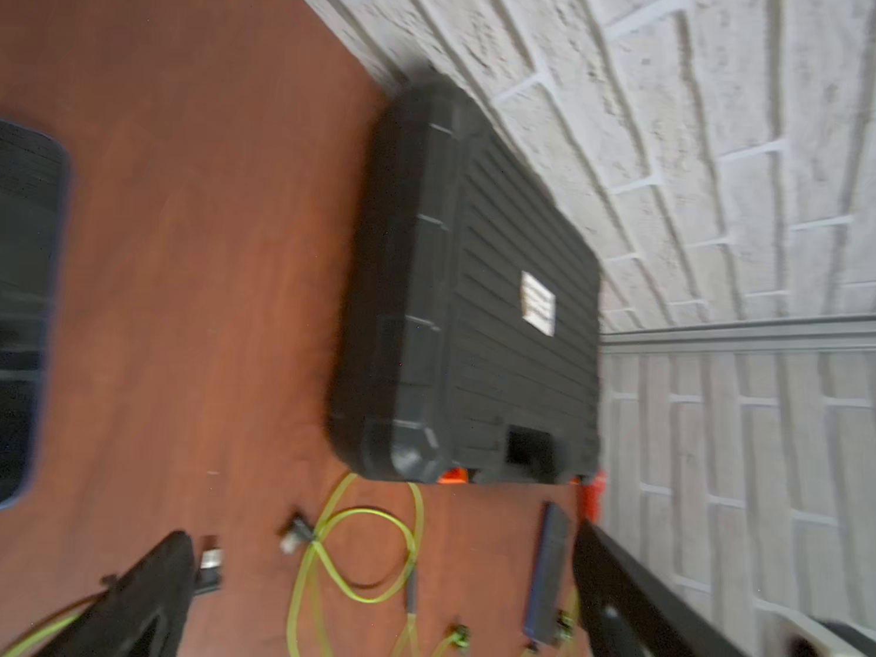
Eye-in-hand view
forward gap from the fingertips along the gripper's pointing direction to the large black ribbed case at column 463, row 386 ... 15.5 centimetres
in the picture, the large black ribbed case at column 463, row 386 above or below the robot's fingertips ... Above
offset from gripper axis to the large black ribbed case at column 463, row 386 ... Right 5.1 centimetres and down 7.3 centimetres
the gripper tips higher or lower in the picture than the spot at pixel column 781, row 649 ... Higher
